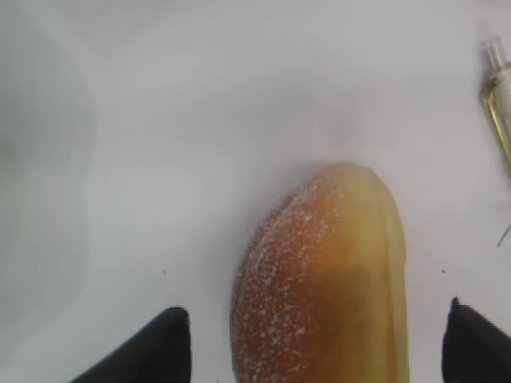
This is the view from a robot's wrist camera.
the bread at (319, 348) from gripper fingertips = 0.02m
